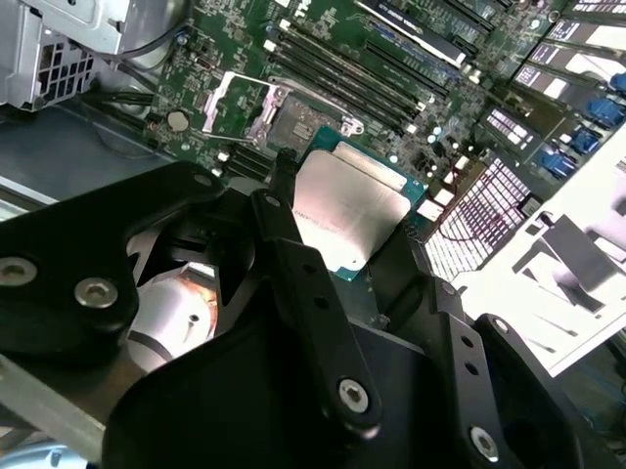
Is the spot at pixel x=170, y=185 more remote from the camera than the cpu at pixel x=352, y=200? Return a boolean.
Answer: False
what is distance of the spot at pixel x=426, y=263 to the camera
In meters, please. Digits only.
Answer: 0.132
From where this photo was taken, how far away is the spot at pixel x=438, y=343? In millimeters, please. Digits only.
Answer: 91
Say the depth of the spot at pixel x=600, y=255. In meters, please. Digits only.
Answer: 0.333
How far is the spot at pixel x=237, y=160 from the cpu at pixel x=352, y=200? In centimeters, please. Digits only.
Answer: 28.4
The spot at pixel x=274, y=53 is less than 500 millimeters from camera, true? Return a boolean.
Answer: True
